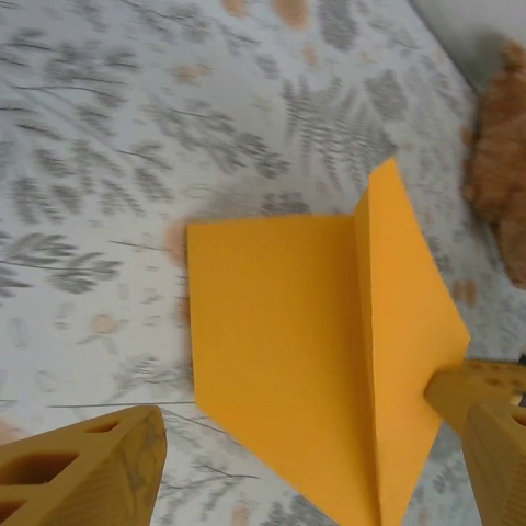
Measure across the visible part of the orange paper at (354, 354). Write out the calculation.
True span ≈ 14.5 cm
Opposite edges: (199, 406), (461, 320)
Apparent span = √((461 − 199)² + (406 − 320)²) = 276 px
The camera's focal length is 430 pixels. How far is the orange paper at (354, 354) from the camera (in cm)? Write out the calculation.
Distance = focal length × true span / apparent span = 430 × 14.5 / 276 = 22.6 cm
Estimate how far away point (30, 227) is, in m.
0.188
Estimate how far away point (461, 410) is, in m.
0.197
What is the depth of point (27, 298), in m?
0.186
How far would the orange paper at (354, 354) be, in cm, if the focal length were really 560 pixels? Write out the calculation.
Distance = focal length × true span / apparent span = 560 × 14.5 / 276 = 29.4 cm
